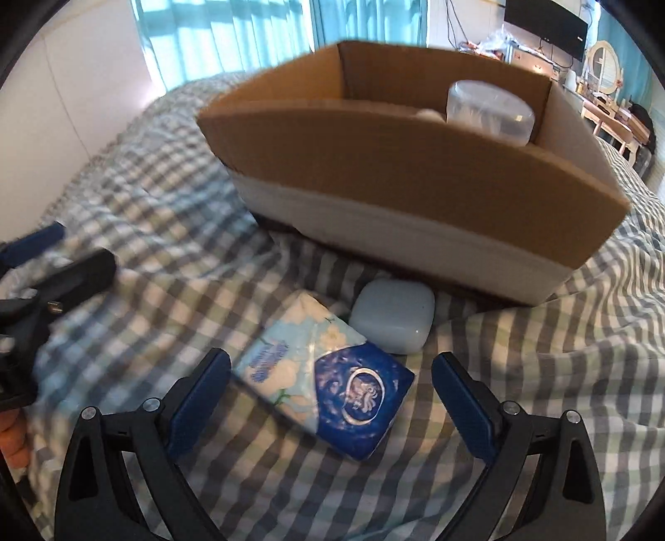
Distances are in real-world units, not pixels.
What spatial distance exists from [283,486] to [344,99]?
330 millimetres

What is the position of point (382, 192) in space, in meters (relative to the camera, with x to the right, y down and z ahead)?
(0.021, -0.036, 0.101)

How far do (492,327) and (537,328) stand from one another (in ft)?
0.092

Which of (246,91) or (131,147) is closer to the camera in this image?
(246,91)

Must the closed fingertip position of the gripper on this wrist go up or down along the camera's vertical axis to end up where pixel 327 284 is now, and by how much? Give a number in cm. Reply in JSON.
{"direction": "up", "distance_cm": 3.4}

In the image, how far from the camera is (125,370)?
91 mm

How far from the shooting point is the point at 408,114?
6.9cm

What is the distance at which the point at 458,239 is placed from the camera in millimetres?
102

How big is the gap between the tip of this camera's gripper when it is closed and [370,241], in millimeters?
60

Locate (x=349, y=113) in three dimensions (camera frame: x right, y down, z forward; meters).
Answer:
(0.006, -0.059, 0.077)

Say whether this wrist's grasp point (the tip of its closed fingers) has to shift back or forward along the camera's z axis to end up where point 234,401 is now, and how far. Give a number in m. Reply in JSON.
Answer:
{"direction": "back", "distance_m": 0.019}

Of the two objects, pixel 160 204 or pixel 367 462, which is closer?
pixel 367 462

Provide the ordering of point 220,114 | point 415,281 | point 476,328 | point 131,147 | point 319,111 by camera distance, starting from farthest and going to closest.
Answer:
point 131,147 → point 415,281 → point 476,328 → point 220,114 → point 319,111

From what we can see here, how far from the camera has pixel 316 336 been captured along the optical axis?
117 millimetres

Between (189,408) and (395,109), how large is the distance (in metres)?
0.122

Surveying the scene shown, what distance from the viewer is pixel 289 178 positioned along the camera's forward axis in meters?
0.120

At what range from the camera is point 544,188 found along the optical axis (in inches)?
2.37

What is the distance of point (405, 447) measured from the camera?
108 millimetres

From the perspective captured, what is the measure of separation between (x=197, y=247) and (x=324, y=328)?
121mm

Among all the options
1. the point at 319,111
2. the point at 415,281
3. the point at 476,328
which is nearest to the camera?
the point at 319,111

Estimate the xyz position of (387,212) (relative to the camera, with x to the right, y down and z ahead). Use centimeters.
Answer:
(2.4, -3.0, 10.9)

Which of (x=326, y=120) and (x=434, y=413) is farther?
(x=434, y=413)

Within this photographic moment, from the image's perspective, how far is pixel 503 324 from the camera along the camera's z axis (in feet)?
0.381

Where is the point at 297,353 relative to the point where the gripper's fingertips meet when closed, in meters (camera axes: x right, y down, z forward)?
(-0.017, -0.003, -0.018)

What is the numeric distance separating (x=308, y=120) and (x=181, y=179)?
16.9cm

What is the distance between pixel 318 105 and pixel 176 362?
129mm

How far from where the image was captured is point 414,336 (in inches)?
5.26
